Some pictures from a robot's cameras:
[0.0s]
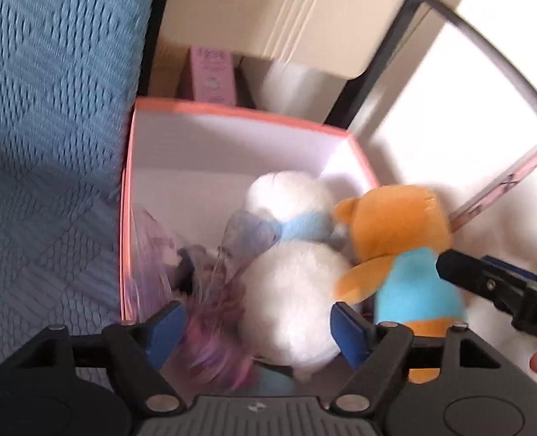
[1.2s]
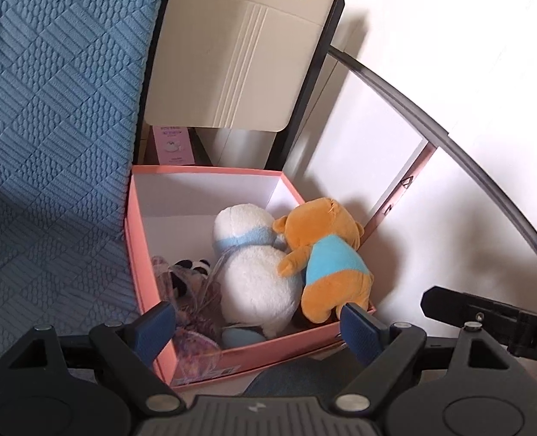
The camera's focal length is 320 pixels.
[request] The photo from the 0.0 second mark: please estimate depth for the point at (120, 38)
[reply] Roughly 0.245 m
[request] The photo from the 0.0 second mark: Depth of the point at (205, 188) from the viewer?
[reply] Roughly 0.494 m
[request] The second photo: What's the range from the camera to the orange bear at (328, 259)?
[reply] Roughly 0.421 m
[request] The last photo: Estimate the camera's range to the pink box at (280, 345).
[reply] Roughly 0.390 m
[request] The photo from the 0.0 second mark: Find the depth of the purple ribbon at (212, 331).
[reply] Roughly 0.300 m
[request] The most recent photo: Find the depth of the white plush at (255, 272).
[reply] Roughly 0.460 m
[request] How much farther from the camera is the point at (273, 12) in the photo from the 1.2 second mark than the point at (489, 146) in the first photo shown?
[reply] 0.090 m
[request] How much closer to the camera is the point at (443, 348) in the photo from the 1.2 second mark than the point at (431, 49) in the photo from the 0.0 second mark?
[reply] 0.390 m
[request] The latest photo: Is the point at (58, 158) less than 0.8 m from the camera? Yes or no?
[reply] Yes
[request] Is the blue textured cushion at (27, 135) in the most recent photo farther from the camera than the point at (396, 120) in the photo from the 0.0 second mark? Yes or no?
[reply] No
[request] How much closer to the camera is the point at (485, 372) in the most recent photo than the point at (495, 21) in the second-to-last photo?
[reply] 0.297 m
